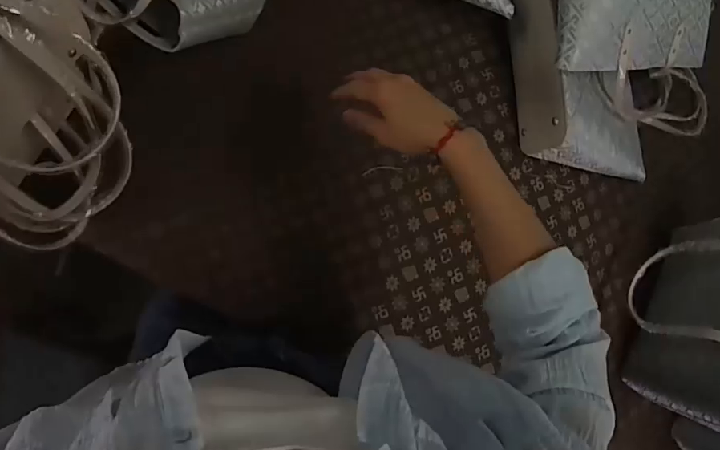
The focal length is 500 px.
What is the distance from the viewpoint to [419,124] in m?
0.452

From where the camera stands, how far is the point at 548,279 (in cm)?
38.4

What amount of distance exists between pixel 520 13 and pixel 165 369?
75.7cm

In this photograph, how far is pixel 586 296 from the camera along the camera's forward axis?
395 millimetres

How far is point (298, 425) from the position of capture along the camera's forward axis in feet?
0.944

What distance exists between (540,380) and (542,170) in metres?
0.531

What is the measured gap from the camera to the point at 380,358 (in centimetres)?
35.4

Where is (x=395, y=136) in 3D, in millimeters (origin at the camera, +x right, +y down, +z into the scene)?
(34, -80, 452)

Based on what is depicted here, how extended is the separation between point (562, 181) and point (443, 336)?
326 millimetres

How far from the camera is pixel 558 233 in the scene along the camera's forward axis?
0.804 m

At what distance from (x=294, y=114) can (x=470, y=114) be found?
288 millimetres

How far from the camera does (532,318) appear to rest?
1.272 ft

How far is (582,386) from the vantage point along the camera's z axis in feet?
1.103

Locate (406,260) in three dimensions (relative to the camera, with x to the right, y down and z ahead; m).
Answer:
(0.072, 0.054, 0.744)

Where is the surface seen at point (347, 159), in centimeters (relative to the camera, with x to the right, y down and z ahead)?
(-1.9, -9.6, 73.3)

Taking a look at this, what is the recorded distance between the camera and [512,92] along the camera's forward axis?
0.798m
